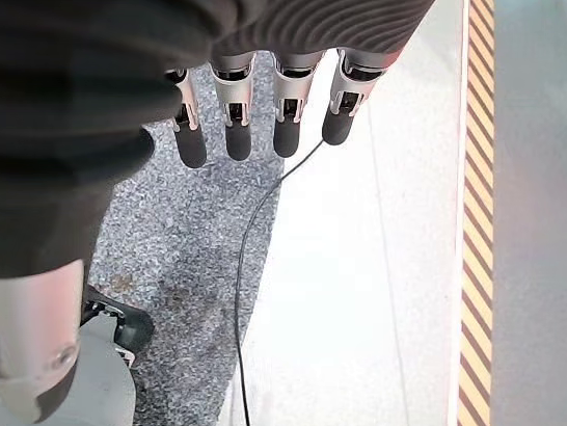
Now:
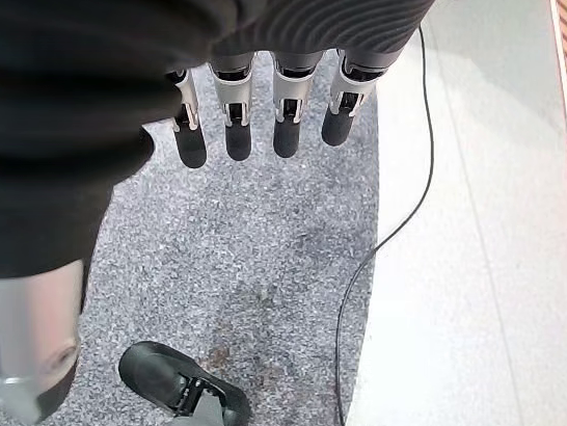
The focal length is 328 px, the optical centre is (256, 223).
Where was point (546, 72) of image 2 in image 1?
[451, 14]
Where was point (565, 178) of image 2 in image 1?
[452, 117]
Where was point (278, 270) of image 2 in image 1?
[185, 199]
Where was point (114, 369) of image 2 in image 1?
hidden
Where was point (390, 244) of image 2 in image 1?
[295, 174]
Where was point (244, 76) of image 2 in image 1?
on the gripper
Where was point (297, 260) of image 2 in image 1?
[205, 188]
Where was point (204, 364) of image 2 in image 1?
[104, 290]
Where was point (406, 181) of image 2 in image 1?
[314, 113]
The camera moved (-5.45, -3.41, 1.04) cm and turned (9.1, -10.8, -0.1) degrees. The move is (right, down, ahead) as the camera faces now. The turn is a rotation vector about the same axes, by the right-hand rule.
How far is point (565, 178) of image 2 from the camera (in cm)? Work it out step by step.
Match in image 1: (452, 117)
Lens distortion: small
With the camera's turn undone = (452, 117) rotated by (-9.1, 10.8, 0.1) degrees = (537, 162)
Shift in x = 537 - 565 = -28 px
Pixels from centre = 537 - 256 = 281 px
Depth = (focal length · move right - pixels from centre · move ahead) / shift = (328 · (-5.45) - 281 · 1.04) / (-28) = (-1787.6 - 292.24) / (-28) = -2079.84 / (-28) = 74.3 cm
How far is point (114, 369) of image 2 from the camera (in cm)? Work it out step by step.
Match in image 1: hidden, so can't triangulate
Depth ≈ 50.2 cm
